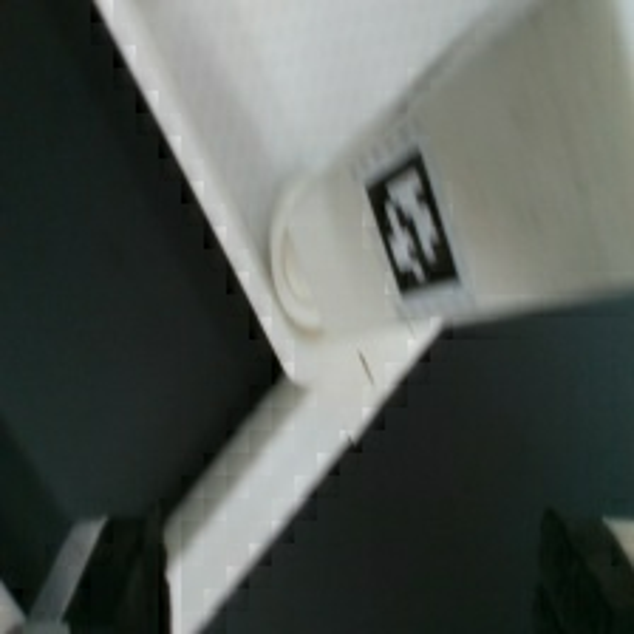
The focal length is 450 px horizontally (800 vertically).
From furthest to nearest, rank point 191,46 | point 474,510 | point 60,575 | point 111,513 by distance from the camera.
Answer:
point 474,510, point 111,513, point 191,46, point 60,575

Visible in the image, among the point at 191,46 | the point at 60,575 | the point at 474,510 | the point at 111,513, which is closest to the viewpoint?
the point at 60,575

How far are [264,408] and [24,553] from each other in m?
0.115

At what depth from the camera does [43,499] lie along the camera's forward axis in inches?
7.86

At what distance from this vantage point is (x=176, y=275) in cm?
19.2

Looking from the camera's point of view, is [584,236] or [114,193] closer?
[584,236]

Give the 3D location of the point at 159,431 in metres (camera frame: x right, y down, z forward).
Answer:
(-0.073, 0.030, 0.202)

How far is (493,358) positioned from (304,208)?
126 mm

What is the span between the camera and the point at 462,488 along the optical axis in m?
0.232

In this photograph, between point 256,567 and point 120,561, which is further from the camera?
point 256,567

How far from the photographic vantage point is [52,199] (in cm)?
18.0

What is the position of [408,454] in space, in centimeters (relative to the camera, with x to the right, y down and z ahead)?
(4.4, 4.0, 22.4)

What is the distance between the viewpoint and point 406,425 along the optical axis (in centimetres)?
22.1

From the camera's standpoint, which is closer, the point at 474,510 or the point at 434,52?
the point at 434,52

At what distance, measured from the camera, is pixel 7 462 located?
7.66 inches

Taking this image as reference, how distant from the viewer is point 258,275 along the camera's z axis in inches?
6.62

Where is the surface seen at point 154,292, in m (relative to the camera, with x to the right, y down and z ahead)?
(-0.071, -0.005, 0.191)

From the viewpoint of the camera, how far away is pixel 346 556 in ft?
0.749

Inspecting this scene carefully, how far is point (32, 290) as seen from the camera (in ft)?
0.605

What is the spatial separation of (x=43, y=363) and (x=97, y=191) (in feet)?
0.160

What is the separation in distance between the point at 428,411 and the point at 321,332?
0.239 feet

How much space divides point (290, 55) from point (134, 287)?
0.280ft

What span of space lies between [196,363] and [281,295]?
0.051 meters
